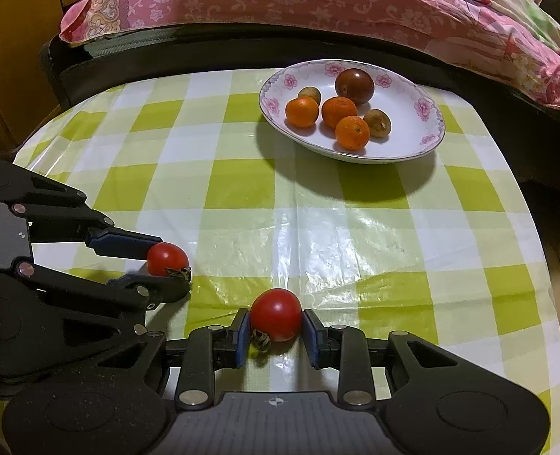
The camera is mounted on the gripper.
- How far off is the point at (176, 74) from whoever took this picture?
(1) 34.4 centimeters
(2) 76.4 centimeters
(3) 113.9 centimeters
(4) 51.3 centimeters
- 1
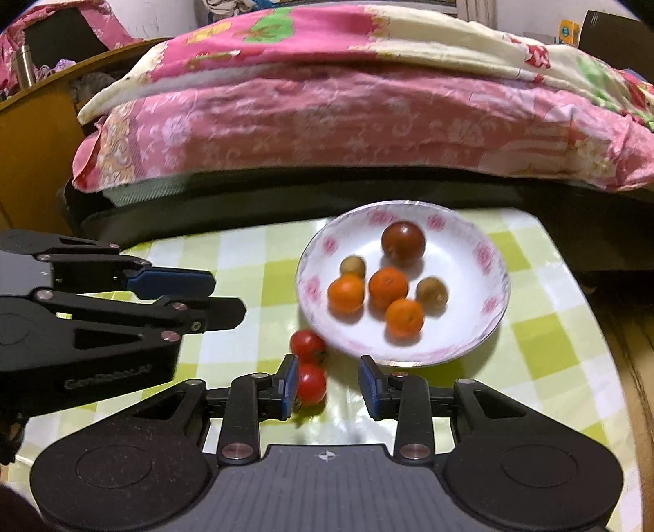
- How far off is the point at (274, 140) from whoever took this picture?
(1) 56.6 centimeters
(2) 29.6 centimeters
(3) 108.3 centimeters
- 2
